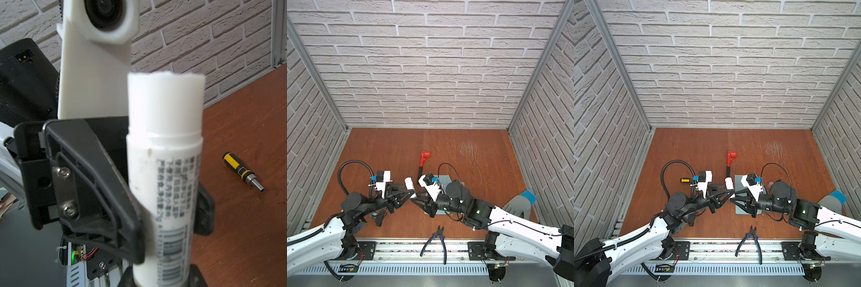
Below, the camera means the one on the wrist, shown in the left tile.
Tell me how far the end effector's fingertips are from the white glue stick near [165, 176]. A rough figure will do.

6cm

